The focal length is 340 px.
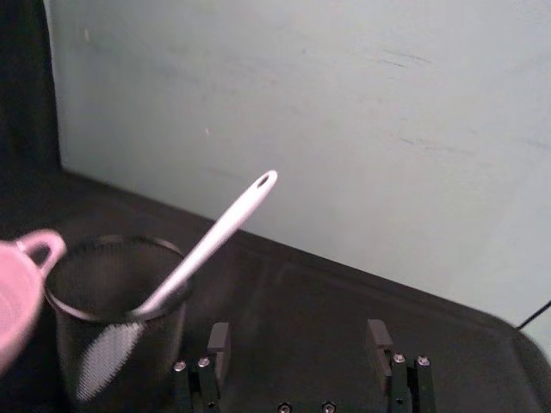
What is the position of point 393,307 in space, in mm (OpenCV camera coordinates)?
(140, 119, 400)

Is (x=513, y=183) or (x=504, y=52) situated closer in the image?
(x=504, y=52)

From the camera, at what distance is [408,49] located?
61.3 cm

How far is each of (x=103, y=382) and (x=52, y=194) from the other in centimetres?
35.5

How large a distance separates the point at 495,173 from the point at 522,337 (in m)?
0.363

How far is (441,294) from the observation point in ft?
2.563

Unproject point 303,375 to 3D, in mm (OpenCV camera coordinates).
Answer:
(25, 150, 300)

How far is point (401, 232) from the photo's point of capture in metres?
0.748

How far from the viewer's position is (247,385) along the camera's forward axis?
0.282 m

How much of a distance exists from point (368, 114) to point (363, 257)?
0.329 meters

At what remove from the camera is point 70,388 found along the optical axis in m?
0.213

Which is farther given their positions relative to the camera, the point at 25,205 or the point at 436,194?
the point at 436,194

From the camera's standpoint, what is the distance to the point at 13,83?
77.2 cm

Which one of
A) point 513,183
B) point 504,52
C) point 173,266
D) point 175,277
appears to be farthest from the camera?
point 513,183

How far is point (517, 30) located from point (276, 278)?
0.575m

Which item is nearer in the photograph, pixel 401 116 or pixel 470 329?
pixel 470 329

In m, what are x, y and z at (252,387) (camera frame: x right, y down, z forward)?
(-0.019, 0.151, 0.281)

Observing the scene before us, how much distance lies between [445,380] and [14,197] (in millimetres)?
549

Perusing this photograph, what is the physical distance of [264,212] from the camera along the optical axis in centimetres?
81.7

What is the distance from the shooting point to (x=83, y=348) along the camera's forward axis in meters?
0.190

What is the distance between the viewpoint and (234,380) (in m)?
0.283

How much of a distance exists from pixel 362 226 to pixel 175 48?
0.566 metres

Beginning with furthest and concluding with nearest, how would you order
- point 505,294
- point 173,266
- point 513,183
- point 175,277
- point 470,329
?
1. point 505,294
2. point 513,183
3. point 470,329
4. point 173,266
5. point 175,277
